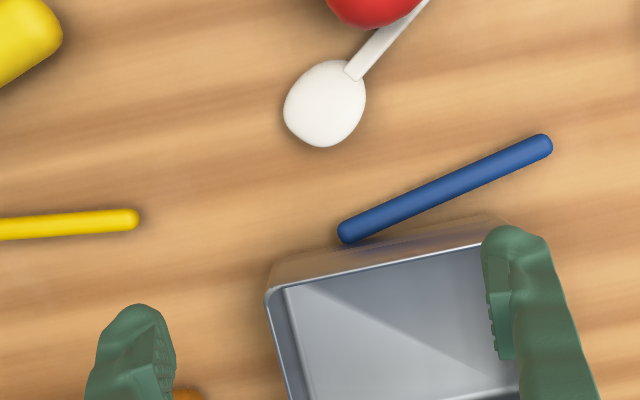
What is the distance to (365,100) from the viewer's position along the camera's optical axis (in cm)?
29.4

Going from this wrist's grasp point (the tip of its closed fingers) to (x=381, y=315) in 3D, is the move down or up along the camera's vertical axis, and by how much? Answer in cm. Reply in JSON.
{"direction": "down", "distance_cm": 3.8}

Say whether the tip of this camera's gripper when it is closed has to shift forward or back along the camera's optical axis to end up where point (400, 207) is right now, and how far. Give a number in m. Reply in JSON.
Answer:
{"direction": "forward", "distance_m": 0.136}

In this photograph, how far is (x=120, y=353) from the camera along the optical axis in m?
0.15

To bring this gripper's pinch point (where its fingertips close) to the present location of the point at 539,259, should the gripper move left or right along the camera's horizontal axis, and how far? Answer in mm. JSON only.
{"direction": "right", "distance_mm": 56}

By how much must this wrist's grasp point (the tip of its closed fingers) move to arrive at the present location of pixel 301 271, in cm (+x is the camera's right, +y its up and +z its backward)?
(-1.1, -0.6, -11.7)

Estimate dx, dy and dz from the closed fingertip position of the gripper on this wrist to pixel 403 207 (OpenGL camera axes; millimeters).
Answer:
(45, 27, -136)

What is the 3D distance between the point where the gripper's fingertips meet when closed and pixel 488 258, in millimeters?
52

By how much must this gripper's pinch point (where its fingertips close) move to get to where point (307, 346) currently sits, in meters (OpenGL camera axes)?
(-0.009, -0.058, -0.164)

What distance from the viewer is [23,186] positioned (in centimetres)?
31.7

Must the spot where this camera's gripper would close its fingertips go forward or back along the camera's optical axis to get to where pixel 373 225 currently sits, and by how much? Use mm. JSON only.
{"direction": "forward", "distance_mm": 138}

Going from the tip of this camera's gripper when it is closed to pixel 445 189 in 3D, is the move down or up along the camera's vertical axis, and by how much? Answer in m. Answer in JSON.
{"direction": "up", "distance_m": 0.037}

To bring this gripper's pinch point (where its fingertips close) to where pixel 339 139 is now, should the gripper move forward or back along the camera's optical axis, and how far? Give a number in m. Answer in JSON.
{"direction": "forward", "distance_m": 0.124}

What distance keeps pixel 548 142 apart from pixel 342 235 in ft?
0.41

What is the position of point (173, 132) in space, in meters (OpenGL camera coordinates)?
(-0.083, 0.038, -0.310)

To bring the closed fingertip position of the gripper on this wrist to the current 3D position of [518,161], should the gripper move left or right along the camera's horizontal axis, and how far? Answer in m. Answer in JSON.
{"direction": "right", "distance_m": 0.107}

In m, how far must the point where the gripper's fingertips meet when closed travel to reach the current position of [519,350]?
0.07

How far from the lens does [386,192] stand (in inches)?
12.47
